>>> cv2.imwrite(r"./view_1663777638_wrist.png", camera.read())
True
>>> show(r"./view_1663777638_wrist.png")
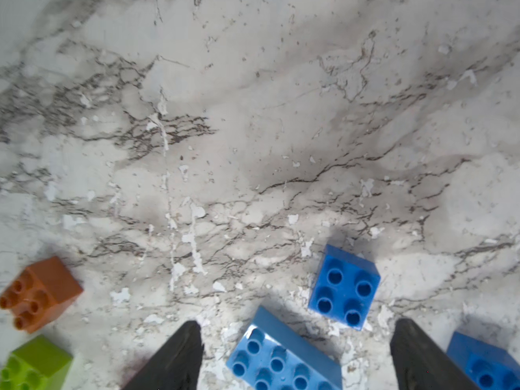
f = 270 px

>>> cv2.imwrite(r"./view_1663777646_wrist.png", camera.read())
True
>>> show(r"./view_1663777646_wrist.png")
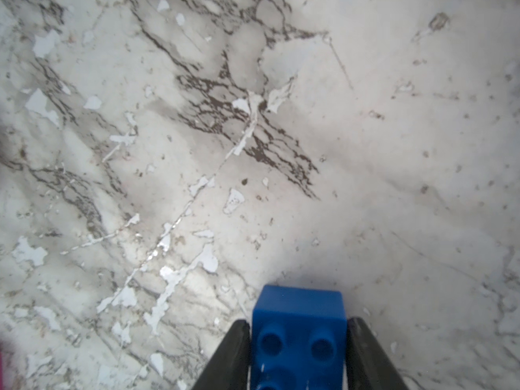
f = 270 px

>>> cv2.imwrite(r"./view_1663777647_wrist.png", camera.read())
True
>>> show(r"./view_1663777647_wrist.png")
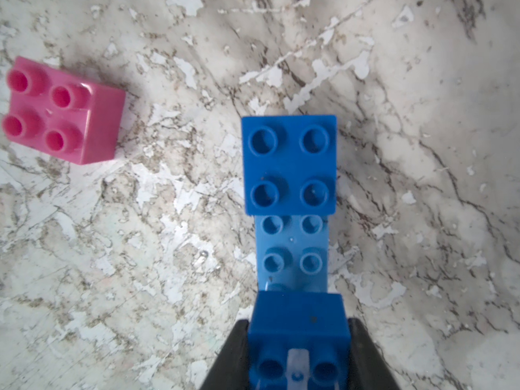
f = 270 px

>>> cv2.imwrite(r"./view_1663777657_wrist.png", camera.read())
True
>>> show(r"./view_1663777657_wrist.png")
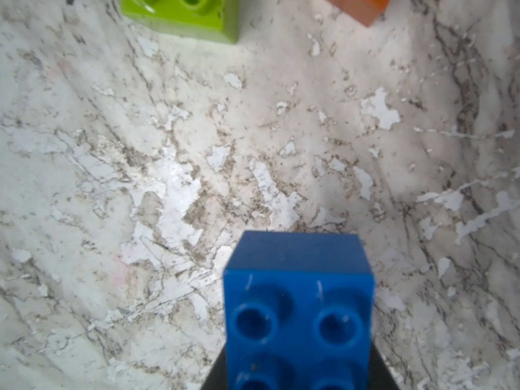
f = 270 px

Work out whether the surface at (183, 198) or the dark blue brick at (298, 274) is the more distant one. The surface at (183, 198)
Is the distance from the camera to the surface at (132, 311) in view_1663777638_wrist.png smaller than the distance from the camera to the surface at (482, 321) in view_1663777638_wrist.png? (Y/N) N
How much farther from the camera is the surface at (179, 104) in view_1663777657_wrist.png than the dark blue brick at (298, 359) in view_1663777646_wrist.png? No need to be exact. 0.02 m
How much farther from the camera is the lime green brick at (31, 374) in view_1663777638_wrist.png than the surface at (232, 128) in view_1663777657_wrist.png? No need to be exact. 0.09 m
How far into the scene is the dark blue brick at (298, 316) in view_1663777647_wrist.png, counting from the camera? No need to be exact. 0.08 m
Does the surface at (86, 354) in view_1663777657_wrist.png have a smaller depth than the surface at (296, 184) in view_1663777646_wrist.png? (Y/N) N
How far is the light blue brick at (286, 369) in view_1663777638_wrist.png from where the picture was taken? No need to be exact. 0.15 m
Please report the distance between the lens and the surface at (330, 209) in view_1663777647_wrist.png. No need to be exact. 0.09 m
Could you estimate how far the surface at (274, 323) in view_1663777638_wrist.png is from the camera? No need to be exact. 0.17 m
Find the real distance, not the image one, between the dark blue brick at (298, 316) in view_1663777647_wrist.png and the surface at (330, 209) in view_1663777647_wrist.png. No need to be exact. 0.03 m
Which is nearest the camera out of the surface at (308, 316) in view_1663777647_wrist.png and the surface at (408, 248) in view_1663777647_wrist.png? The surface at (308, 316) in view_1663777647_wrist.png
